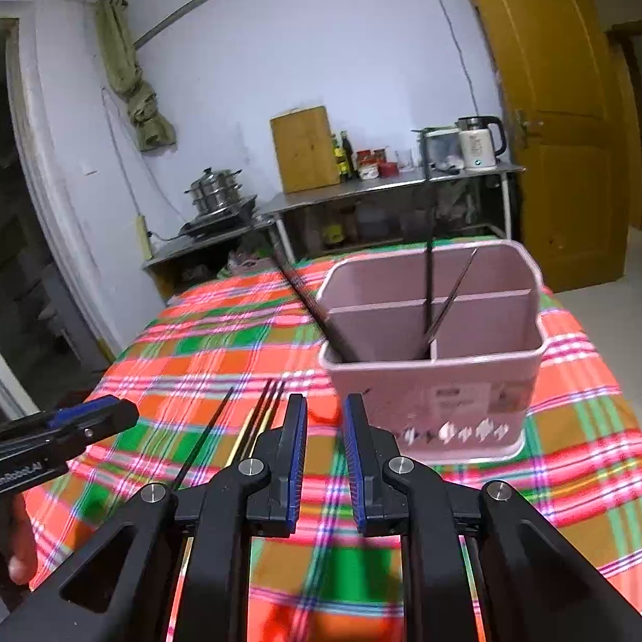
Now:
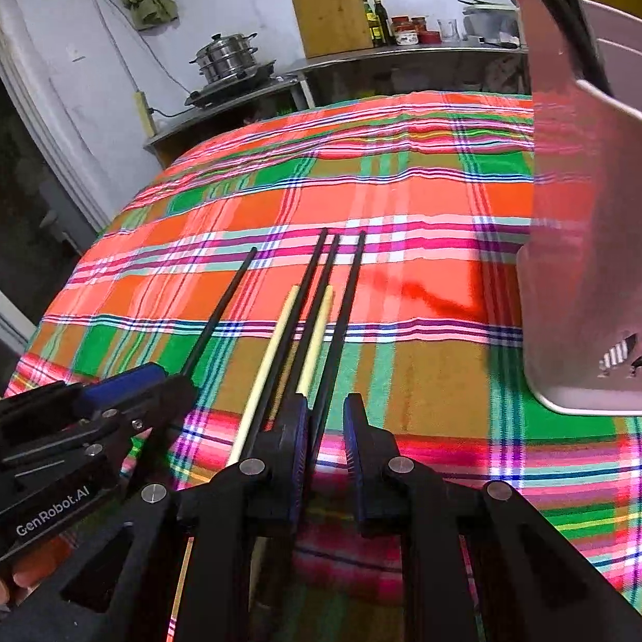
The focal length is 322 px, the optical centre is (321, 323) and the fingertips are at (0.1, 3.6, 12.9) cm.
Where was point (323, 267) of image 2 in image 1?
[274, 400]
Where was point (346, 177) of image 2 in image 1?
[287, 344]
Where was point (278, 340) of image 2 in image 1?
[242, 437]
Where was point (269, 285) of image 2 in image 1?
[240, 408]
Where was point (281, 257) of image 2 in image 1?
[248, 392]
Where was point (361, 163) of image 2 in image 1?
[297, 332]
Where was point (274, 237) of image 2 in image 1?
[244, 380]
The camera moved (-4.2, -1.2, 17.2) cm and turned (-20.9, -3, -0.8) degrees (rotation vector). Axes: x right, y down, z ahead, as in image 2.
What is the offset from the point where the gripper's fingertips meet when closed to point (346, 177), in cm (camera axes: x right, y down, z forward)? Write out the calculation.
Same point in image 1: (287, 344)
Lens distortion: too large to triangulate
Estimated depth ≈ 23.4 cm
Right of the camera ≈ 2.0 cm
Down from the camera ≈ -11.5 cm
From the fingertips = (right, down, depth) - fingertips = (2.0, -11.5, 23.4) - (0.1, 3.6, 12.9) = (1.9, -15.1, 10.5) cm
Between the fingers? no
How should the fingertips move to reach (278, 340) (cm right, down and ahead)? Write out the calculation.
Same point in image 1: (242, 437)
Lens distortion: too large to triangulate
Estimated depth ≈ 15.8 cm
Right of the camera = (x - centre x) × depth / focal length = (278 - 321) × 15.8 / 322 = -2.1 cm
Down from the camera = (y - centre y) × depth / focal length = (340 - 323) × 15.8 / 322 = 0.8 cm
From the fingertips = (right, down, depth) - fingertips = (-2.1, 0.8, 15.8) - (0.1, 3.6, 12.9) = (-2.2, -2.8, 2.9) cm
Between the fingers? no
